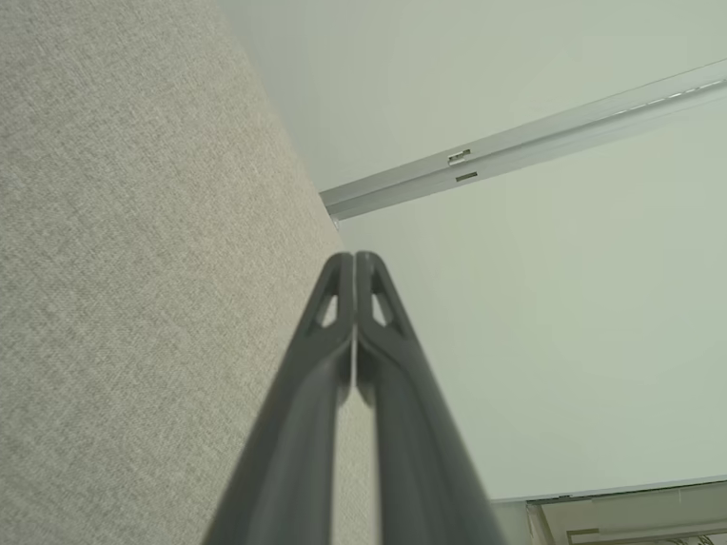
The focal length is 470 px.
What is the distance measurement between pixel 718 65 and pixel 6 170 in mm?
688

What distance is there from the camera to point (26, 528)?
0.437ft

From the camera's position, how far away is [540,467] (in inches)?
41.99

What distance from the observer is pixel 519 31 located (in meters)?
0.55

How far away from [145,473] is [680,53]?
0.67 meters

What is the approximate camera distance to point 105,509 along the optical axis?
158 mm

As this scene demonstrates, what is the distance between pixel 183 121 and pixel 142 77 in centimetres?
3.2

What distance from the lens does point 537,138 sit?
63.5 centimetres

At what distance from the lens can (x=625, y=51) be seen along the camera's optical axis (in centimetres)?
54.4

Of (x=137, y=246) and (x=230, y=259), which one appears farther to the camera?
(x=230, y=259)

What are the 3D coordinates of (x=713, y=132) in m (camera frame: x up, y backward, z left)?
(0.177, -0.589, -0.442)

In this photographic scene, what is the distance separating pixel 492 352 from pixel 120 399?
78.9 cm

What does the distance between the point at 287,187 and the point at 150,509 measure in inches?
9.68

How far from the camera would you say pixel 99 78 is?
19.5 cm

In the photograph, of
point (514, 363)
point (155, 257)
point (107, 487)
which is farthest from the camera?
point (514, 363)

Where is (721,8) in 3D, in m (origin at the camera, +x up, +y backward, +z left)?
(0.290, -0.496, -0.393)

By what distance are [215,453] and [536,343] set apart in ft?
2.44

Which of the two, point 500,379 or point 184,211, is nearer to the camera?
point 184,211

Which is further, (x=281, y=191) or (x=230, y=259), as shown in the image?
(x=281, y=191)

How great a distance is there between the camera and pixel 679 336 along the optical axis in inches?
31.25

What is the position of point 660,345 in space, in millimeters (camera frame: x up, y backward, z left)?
(-122, -810, -500)

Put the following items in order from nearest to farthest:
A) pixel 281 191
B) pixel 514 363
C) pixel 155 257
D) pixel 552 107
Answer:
pixel 155 257 → pixel 281 191 → pixel 552 107 → pixel 514 363

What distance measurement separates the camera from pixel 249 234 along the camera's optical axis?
11.36 inches
